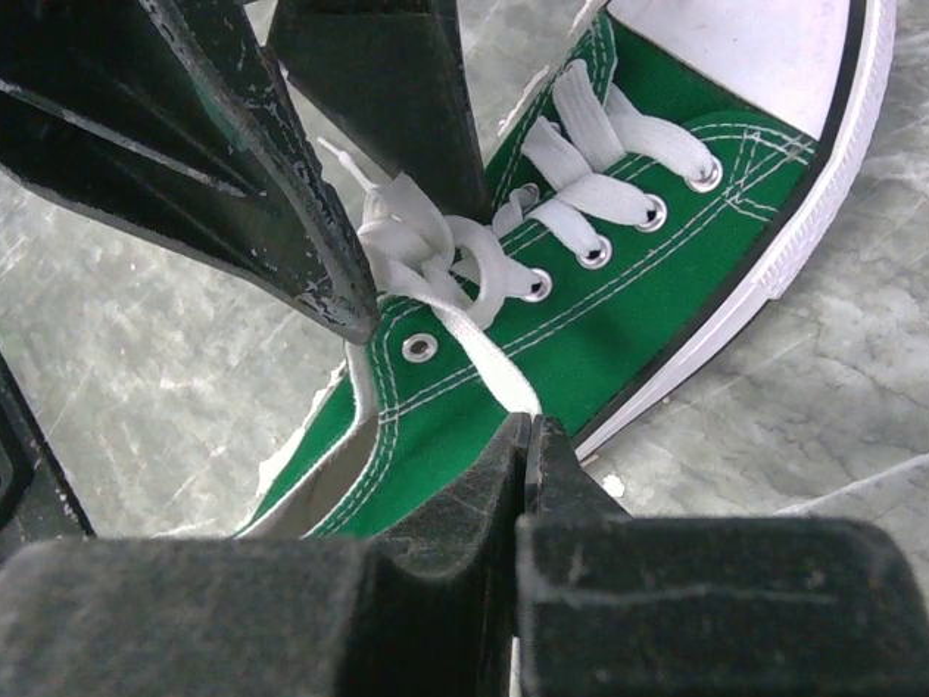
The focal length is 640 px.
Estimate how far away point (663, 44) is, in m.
0.16
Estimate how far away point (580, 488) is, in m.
0.10
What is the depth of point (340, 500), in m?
0.18
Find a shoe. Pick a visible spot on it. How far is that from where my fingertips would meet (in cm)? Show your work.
Where the fingertips would meet: at (536, 431), depth ≈ 14.9 cm
Shoe: at (676, 161), depth ≈ 15.9 cm
Forward = object depth - fingertip depth = 15.9 - 14.9 = 1.0 cm
Right of the fingertips ≈ 3.4 cm
Down from the fingertips ≈ -6.6 cm
Total distance = √(forward² + right² + down²) = √(1.0² + 3.4² + (-6.6)²) = 7.5 cm
